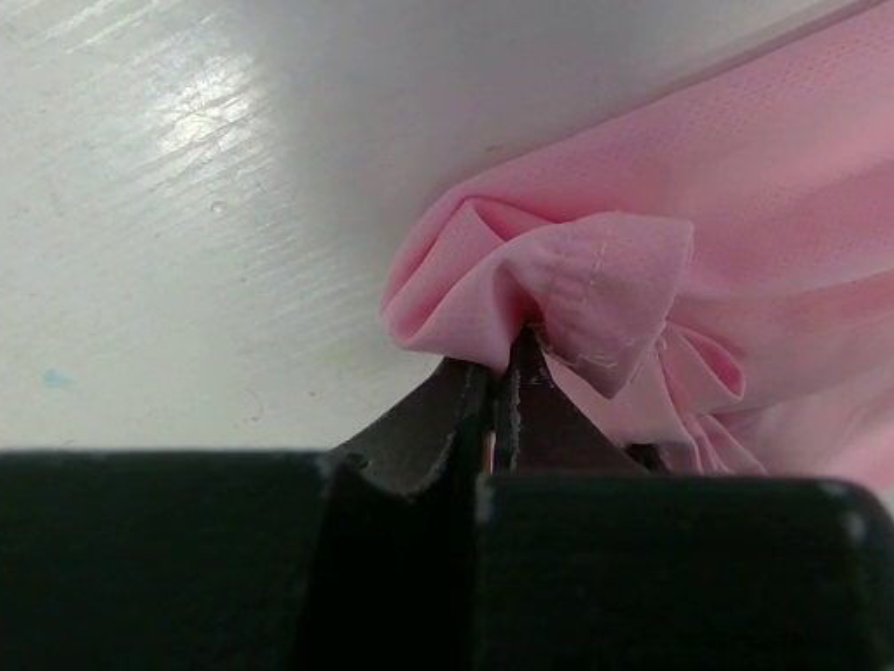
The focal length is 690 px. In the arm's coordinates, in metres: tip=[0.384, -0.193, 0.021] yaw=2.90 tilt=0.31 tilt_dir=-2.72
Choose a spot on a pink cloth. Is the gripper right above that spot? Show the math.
Pink cloth: pixel (550, 278)
Going straight down, the gripper lands at: (497, 310)
Error right in the image ≈ 0.007 m
Error up in the image ≈ 0.024 m
Image right, in the arm's axes = (cos(yaw), sin(yaw)) = (cos(2.90), sin(2.90)) = (-0.971, 0.239)
Image up, in the arm's axes = (-sin(yaw), cos(yaw)) = (-0.239, -0.971)
Move = error right · image right + error up · image up = 0.007 · (-0.971, 0.239) + 0.024 · (-0.239, -0.971) = (-0.013, -0.022) m
New position = tip + move = (0.384, -0.193) + (-0.013, -0.022) = (0.371, -0.215) m
Length of the move = √((-0.013)² + (-0.022)²) = 0.026 m
Lined up (within 0.02 m)? 0.026 ≥ 0.02, so no
